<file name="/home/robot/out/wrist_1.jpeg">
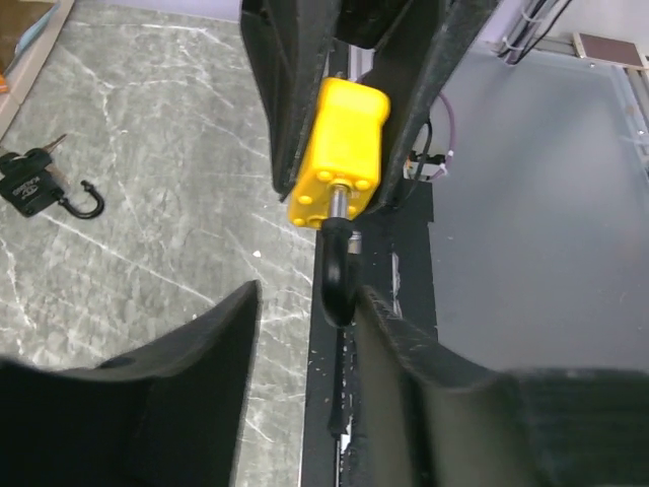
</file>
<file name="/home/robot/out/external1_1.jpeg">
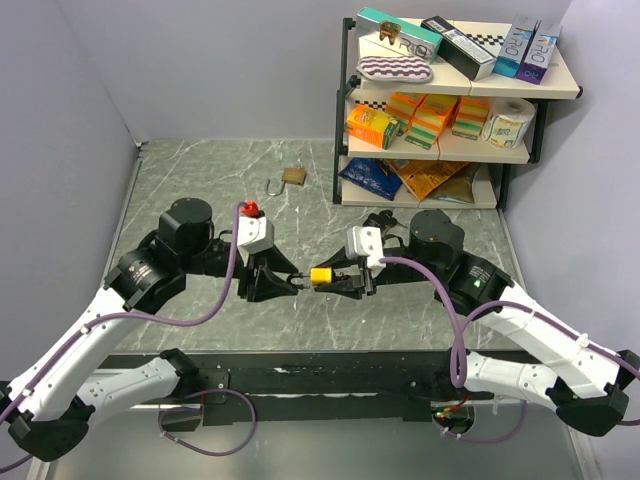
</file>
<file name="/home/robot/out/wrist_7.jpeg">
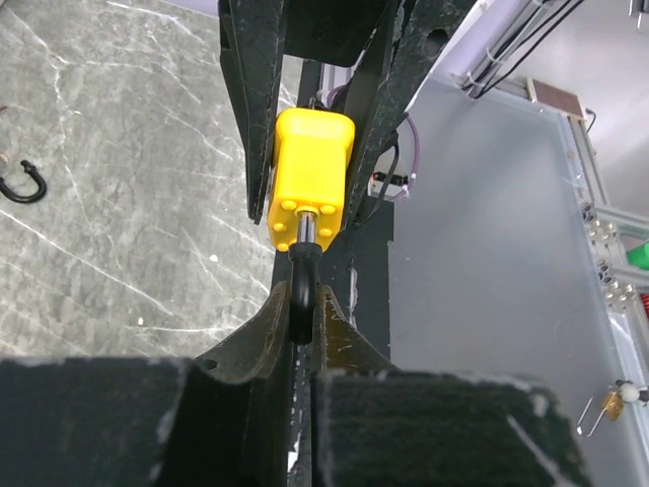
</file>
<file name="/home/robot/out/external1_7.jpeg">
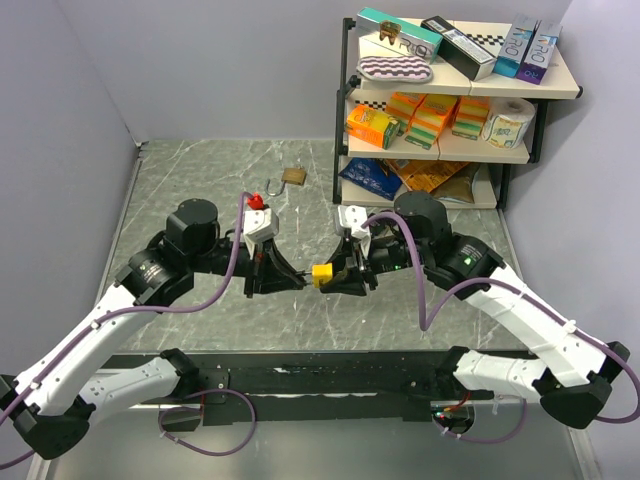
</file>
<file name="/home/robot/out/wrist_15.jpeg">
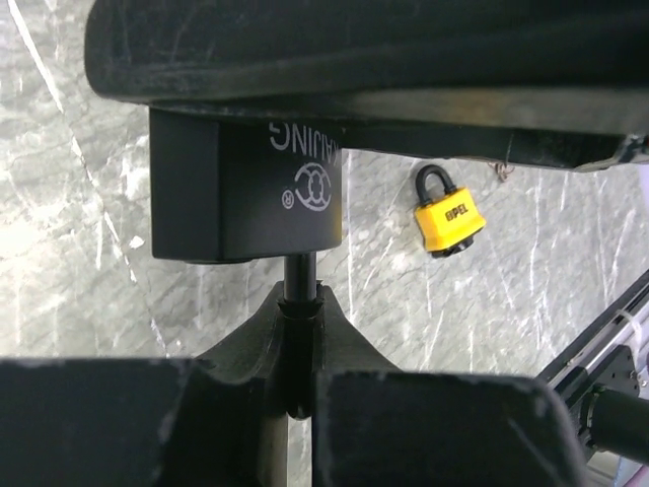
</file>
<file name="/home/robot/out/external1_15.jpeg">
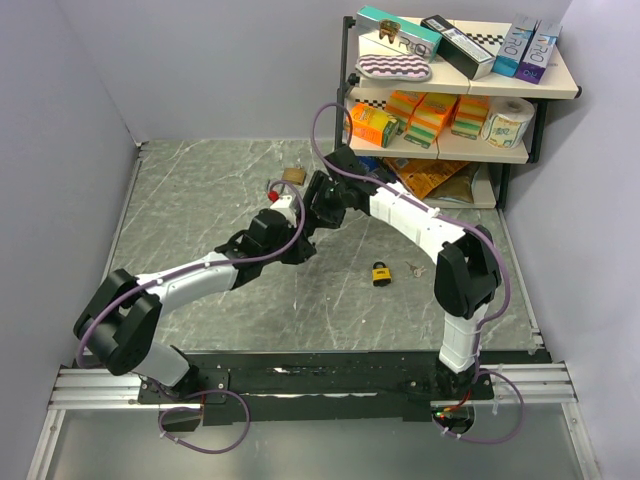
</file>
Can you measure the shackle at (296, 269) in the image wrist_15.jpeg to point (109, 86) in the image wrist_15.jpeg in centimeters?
About 6.2 centimetres.

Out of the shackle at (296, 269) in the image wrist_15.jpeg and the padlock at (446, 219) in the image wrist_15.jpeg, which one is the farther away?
The padlock.

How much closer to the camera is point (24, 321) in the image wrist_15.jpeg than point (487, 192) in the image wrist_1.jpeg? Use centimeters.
39.4 centimetres.

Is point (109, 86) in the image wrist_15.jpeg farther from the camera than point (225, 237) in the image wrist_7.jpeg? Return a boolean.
False

